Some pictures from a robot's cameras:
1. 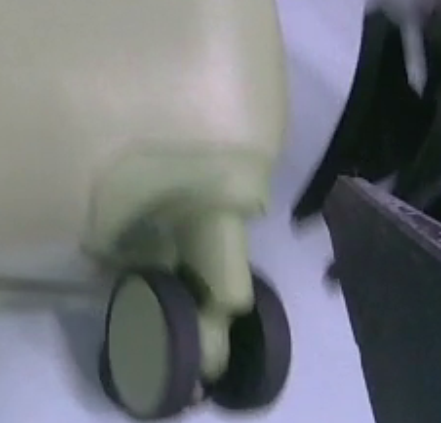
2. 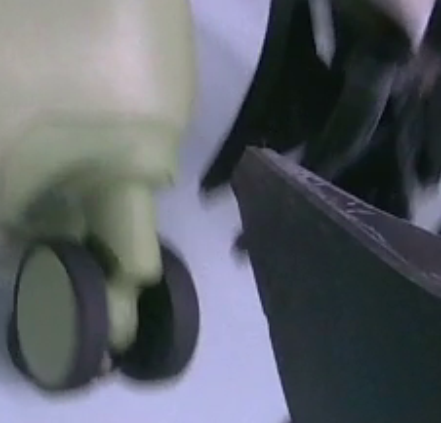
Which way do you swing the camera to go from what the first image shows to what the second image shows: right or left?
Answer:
right
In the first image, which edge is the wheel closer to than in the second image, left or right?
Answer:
right
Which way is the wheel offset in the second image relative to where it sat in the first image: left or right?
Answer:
left
